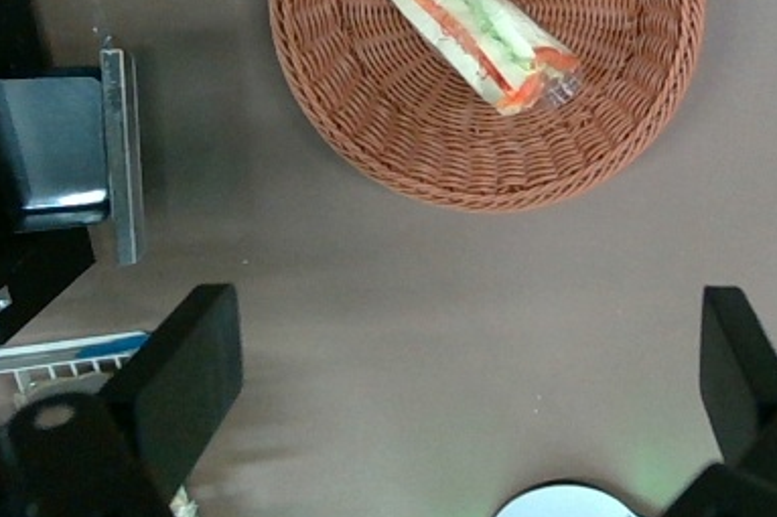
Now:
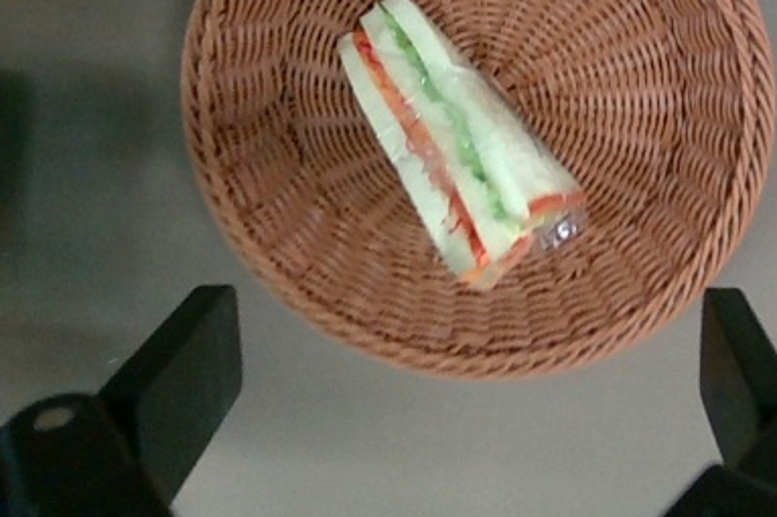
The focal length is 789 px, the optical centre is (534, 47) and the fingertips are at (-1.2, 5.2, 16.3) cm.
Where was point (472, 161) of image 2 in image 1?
[489, 29]
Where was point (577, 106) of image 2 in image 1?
out of view
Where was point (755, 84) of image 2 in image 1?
out of view
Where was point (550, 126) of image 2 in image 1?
[544, 12]
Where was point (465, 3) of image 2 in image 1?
out of view
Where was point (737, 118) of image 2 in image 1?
out of view
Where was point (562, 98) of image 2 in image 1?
out of view
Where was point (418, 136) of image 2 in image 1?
[449, 24]
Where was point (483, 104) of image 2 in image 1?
out of view
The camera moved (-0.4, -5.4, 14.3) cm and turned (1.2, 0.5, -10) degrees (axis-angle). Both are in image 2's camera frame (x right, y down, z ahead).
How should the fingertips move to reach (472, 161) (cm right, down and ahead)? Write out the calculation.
Same point in image 1: (489, 29)
Lens distortion: small
With the camera's turn undone = (489, 29) rotated by (-1.2, -0.5, 10) degrees = (485, 37)
Parallax in y = 37 − 161 = -124 px
Pixels from centre = 37 − 47 = -10 px
Depth = (focal length × move down − pixels from centre × move ahead) / parallax = (789 × (-5.4) − (-10) × 14.3) / (-124) = (-4260.6 − (-143)) / (-124) = -4117.6 / (-124) = 33.2 cm
Right of the camera = (x − centre x) × depth / focal length = (472 − 534) × 33.2 / 789 = -2.6 cm
Down from the camera = (y − centre y) × depth / focal length = (161 − 47) × 33.2 / 789 = 4.8 cm
Offset = (right, down, depth) − fingertips = (-2.6, 4.8, 33.2) − (-1.2, 5.2, 16.3) = (-1.4, -0.4, 16.9) cm
Is that point where the fingertips would close? no
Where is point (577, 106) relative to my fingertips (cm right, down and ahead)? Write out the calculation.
Same point in image 1: out of view, so can't triangulate
Depth ≈ 42.0 cm
Right of the camera = (x − centre x) × depth / focal length = (577 − 534) × 42.0 / 789 = 2.3 cm
Down from the camera = (y − centre y) × depth / focal length = (106 − 47) × 42.0 / 789 = 3.1 cm
Offset = (right, down, depth) − fingertips = (2.3, 3.1, 42.0) − (-1.2, 5.2, 16.3) = (3.5, -2.1, 25.7) cm
Is that point where the fingertips would close? no
